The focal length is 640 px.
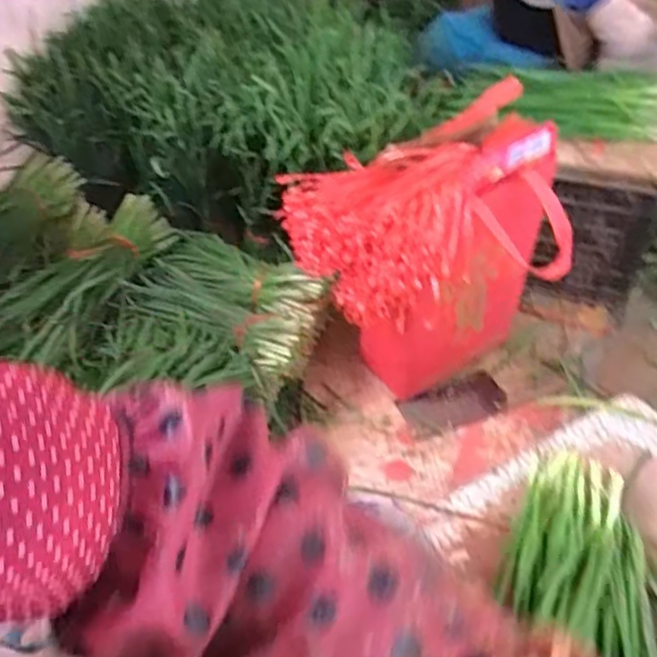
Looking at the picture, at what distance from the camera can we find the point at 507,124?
38.64 inches

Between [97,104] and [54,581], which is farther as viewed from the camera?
[97,104]

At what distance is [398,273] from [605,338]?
61.1 cm

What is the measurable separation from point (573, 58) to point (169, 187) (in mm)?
858

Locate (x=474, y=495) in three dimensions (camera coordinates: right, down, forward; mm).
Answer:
(166, 190, 725)

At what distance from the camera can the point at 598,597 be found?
58.5cm

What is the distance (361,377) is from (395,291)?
40.8cm

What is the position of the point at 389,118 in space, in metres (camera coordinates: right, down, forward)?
(0.095, -0.330, 1.023)

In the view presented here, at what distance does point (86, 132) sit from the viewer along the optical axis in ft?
3.912

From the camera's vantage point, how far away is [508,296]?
109.0 cm

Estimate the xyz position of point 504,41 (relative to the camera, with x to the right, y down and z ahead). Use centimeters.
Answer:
(39.5, -64.6, 147.8)

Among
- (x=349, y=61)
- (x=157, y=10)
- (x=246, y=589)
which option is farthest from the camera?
(x=157, y=10)

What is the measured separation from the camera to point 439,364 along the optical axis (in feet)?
3.545

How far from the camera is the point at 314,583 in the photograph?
0.234m

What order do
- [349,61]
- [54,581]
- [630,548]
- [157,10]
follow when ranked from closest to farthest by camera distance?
1. [54,581]
2. [630,548]
3. [349,61]
4. [157,10]

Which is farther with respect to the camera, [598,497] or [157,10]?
[157,10]

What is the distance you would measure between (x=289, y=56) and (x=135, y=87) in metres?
0.273

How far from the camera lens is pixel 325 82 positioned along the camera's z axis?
109.0 centimetres

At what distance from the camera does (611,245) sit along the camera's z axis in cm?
118.8

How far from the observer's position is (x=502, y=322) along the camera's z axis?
1117 millimetres

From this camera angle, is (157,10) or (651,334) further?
(157,10)

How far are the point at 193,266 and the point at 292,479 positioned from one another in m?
0.947

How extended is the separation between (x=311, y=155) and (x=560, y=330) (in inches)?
23.25
